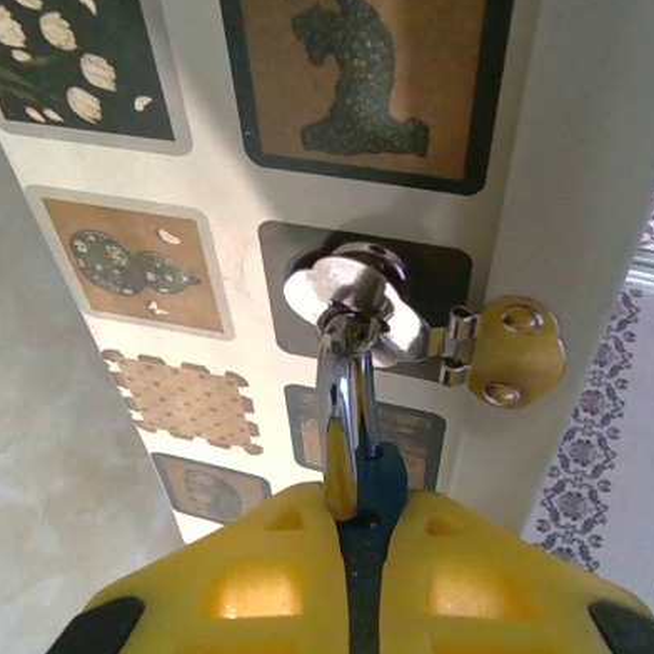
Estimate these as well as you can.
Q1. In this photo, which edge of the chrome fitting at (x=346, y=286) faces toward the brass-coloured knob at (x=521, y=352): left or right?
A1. Right.

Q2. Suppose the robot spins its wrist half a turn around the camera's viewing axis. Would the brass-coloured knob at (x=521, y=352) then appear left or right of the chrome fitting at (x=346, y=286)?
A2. Left.

